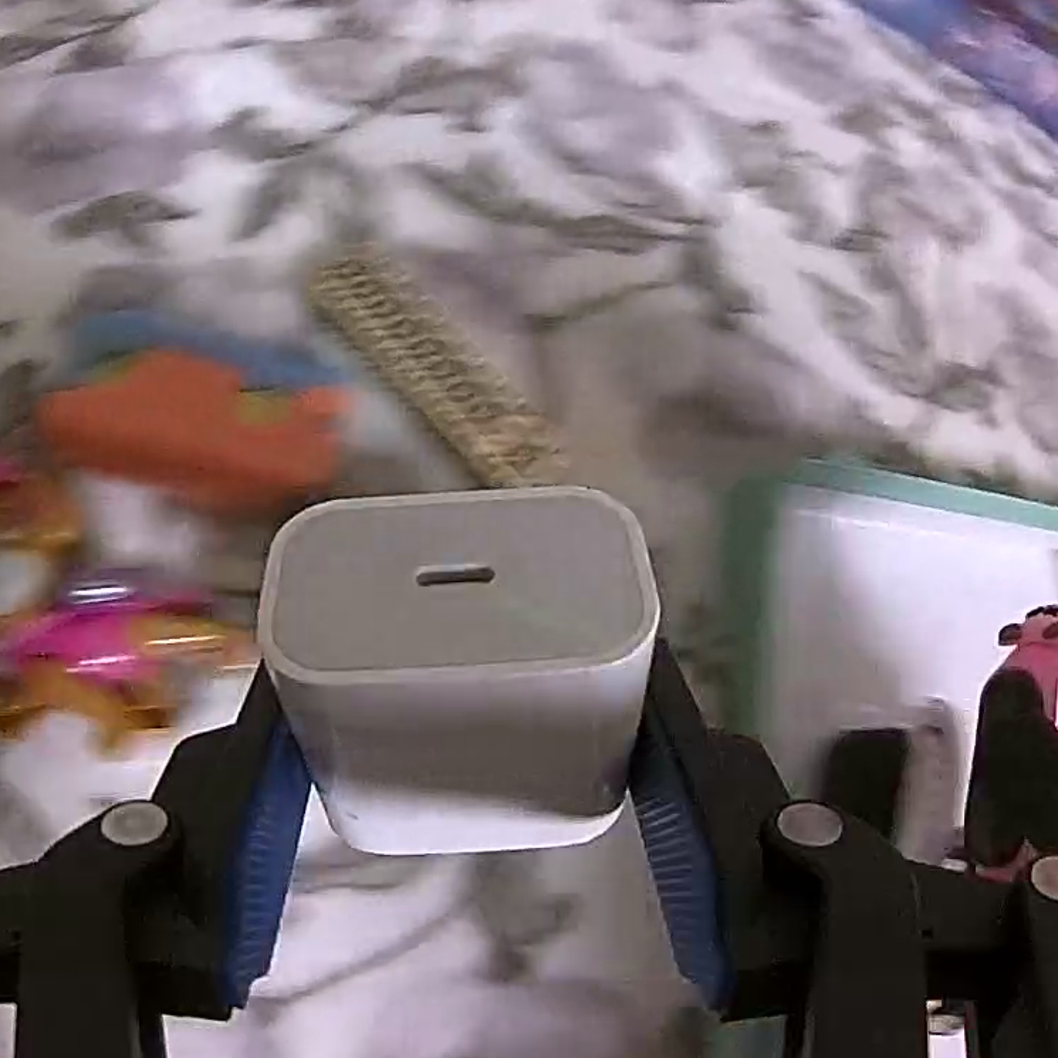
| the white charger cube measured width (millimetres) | 40 |
